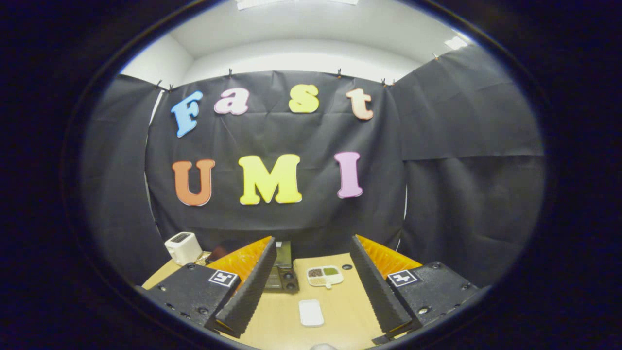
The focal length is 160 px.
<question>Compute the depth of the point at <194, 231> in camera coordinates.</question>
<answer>approximately 0.687 metres</answer>
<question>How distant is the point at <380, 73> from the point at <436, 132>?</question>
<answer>approximately 0.854 metres</answer>
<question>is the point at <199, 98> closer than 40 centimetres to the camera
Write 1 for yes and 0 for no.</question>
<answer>0</answer>
